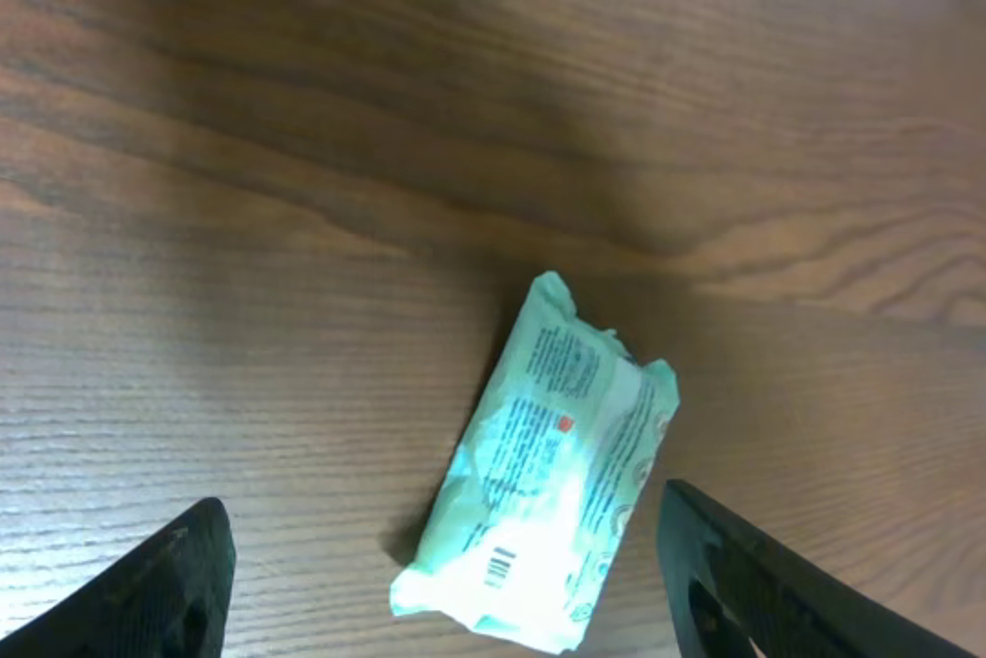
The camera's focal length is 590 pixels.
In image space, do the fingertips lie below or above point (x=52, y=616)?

Above

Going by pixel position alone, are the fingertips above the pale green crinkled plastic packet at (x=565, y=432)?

No

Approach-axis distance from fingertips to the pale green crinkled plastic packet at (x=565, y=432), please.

0.099 metres

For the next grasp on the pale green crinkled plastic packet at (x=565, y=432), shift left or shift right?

Right

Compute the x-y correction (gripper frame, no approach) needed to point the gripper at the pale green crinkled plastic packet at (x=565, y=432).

Right 0.047 metres and down 0.047 metres

